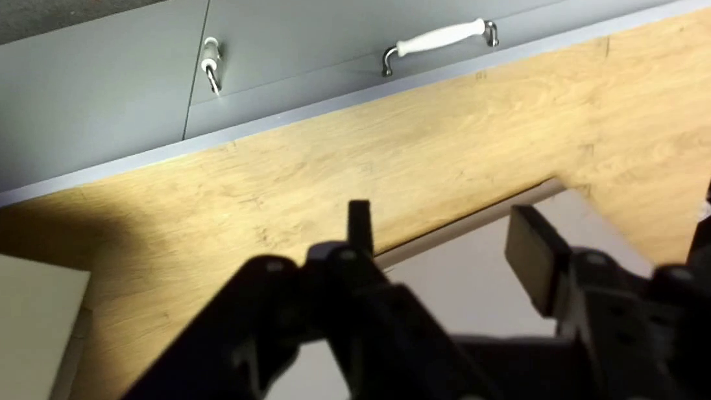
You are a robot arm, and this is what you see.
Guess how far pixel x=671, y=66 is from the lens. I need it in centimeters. Roughly 51.7 cm
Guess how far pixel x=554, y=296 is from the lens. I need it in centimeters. Roughly 12.9 cm
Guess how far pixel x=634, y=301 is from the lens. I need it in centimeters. Roughly 10.7 cm
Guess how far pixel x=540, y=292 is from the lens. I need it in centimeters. Roughly 13.6 cm
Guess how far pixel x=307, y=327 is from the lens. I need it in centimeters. Roughly 11.7 cm
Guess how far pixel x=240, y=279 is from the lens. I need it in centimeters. Roughly 11.7 cm
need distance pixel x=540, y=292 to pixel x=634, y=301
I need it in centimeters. Roughly 3.2 cm
